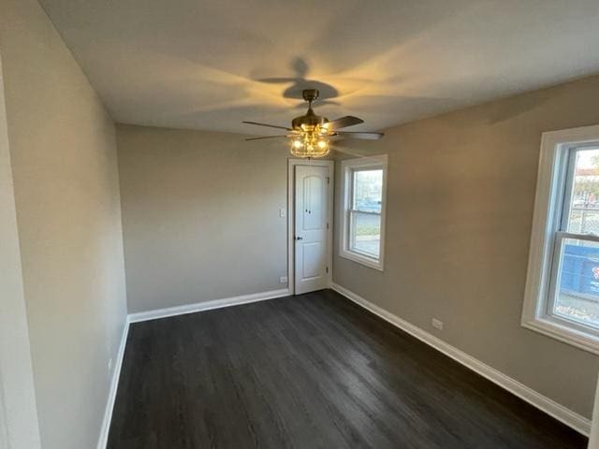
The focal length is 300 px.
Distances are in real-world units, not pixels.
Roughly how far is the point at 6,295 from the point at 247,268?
390cm

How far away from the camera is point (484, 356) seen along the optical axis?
9.12 feet

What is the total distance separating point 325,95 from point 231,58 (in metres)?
0.92

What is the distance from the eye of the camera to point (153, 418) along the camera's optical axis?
2.28 metres

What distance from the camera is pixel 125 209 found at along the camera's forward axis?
3646 mm

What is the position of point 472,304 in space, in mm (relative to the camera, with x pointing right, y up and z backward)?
(1623, -752, -2859)

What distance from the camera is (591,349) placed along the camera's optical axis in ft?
6.85

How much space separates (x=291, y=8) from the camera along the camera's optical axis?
1.29m

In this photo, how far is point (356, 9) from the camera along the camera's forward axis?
1307 millimetres

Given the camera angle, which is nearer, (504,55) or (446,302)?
(504,55)

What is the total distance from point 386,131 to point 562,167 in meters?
1.90

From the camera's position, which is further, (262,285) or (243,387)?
(262,285)

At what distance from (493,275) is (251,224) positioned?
2.98 m

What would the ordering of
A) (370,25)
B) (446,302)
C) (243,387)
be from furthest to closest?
(446,302)
(243,387)
(370,25)

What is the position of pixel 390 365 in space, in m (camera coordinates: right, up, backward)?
(0.89, -1.37, -2.95)

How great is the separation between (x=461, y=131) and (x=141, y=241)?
376 centimetres

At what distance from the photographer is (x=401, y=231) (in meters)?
3.63

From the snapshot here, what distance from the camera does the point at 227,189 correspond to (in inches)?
163

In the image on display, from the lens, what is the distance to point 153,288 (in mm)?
3893

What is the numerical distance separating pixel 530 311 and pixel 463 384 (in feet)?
2.78

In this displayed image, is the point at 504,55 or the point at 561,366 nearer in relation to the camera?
the point at 504,55

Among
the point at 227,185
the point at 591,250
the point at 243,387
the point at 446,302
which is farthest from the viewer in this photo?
the point at 227,185

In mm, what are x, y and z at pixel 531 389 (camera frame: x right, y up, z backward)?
(1853, -1322, -2434)
